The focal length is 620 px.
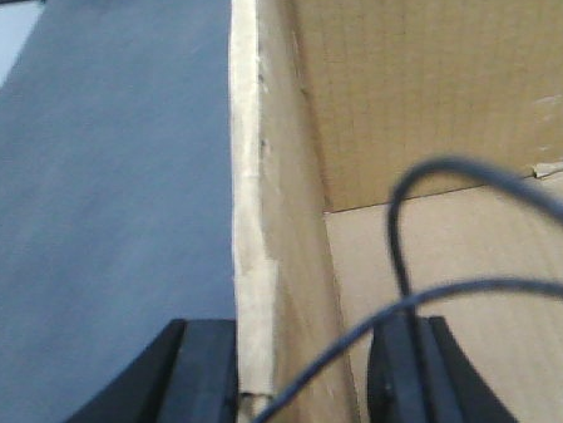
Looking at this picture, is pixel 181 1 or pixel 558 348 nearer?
pixel 558 348

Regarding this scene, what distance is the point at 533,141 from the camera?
1.059ft

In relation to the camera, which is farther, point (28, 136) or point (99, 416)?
point (28, 136)

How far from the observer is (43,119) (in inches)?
30.42

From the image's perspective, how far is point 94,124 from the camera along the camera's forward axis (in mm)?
742

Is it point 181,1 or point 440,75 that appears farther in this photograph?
point 181,1

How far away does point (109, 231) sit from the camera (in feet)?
2.040

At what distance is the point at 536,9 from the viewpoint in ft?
0.861

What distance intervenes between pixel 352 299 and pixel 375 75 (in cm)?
11.1

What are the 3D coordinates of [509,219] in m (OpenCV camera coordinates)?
(0.123, 0.004, 0.332)

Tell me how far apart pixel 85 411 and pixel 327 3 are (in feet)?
0.684

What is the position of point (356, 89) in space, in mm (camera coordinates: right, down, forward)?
(35, -57, 287)

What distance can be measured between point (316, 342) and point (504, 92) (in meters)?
0.210

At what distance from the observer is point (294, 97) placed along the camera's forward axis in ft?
0.707

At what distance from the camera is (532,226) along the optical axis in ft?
1.077

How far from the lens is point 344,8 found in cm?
25.4

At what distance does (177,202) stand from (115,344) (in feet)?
0.518

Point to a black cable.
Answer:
(450, 165)
